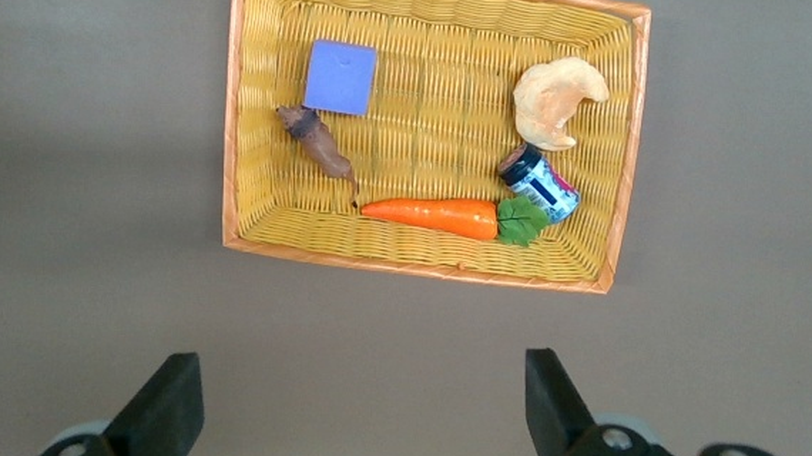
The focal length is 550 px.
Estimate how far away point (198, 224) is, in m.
0.60
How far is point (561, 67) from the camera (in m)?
0.53
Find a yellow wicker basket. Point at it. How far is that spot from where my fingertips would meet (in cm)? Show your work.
Where the fingertips would meet: pixel (365, 358), depth ≈ 16.4 cm
Yellow wicker basket: pixel (453, 40), depth ≈ 57.1 cm
Forward = object depth - fingertip depth = 57.1 - 16.4 = 40.7 cm
Right of the fingertips ≈ 6.4 cm
Down from the fingertips ≈ -18.1 cm
Total distance = sqrt(forward^2 + right^2 + down^2) = sqrt(40.7^2 + 6.4^2 + (-18.1)^2) = 45.0 cm
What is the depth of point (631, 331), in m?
0.62
